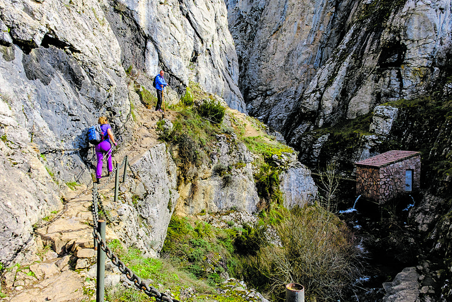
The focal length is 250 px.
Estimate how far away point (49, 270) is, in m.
3.455
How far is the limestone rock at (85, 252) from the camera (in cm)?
372.3
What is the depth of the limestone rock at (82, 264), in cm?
357.2
